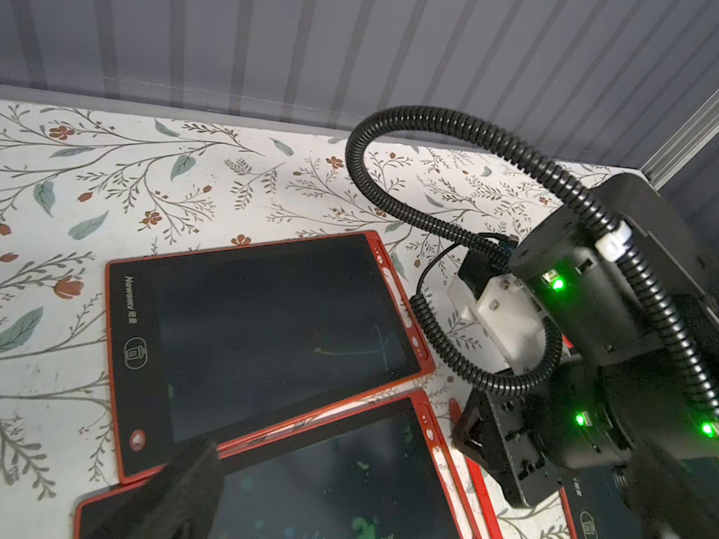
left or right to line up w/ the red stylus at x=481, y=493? right
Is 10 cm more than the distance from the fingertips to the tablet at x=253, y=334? no
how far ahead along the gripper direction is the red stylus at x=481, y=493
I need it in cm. approx. 12.9 cm
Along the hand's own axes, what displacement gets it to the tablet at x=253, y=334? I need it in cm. left by 12.5 cm, down by 12.6 cm, forward by 18.2 cm
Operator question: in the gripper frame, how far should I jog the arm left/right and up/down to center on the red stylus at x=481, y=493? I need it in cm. right by 4.4 cm, down by 22.0 cm
